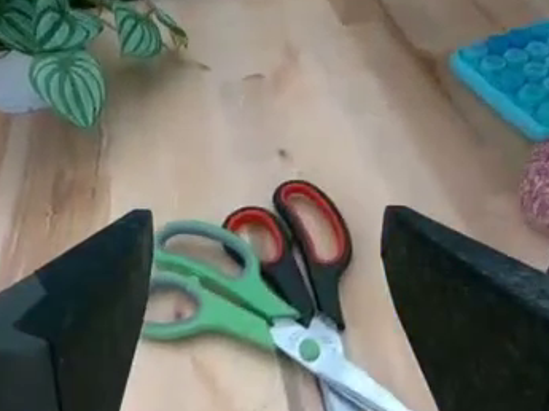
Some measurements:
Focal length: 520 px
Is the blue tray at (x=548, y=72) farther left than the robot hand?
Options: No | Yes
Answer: No
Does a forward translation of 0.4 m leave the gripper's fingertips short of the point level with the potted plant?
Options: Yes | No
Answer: No
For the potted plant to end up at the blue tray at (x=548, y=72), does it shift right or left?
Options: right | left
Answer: right
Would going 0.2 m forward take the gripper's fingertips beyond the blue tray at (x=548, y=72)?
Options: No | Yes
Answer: No
